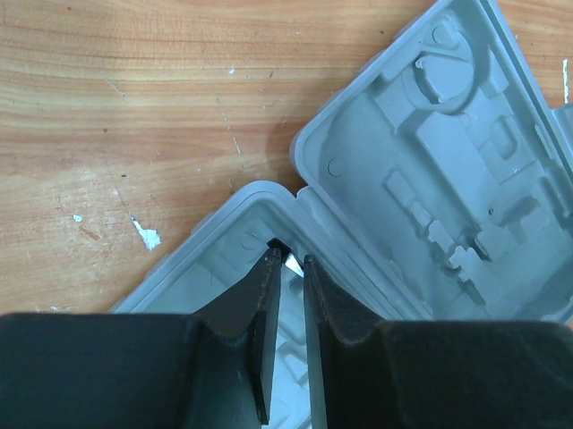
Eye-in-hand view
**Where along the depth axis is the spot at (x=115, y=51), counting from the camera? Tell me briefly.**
About 5.3 in.

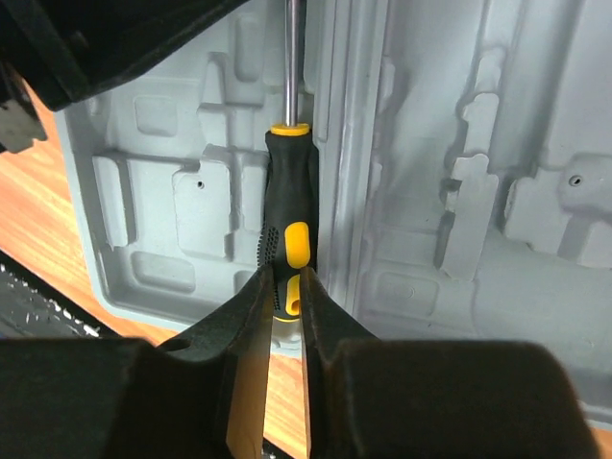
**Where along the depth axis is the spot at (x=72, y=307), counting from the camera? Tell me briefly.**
About 9.3 in.

